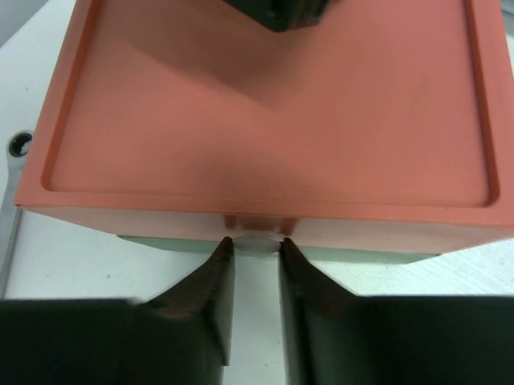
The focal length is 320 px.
What's the distance between the gripper's fingertips and the silver wrench at (18, 144)? No need to be exact.
=> About 286 mm.
